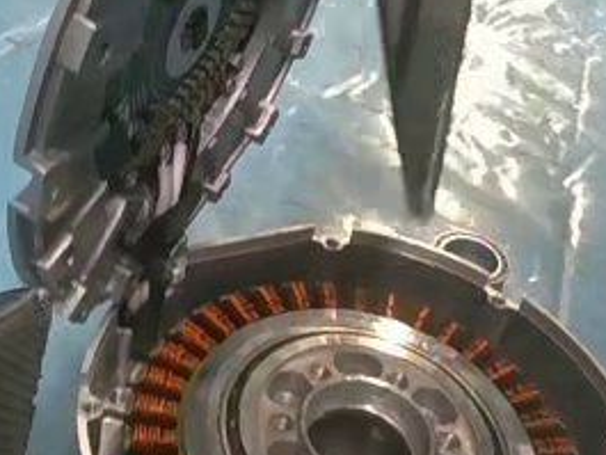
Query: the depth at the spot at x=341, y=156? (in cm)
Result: 26.6
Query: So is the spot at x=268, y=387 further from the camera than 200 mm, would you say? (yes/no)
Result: No
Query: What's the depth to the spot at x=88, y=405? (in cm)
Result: 13.7
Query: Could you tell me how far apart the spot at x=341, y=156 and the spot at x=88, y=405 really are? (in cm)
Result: 14.5
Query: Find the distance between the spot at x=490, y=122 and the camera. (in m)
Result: 0.303
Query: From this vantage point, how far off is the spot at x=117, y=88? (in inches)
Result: 4.6
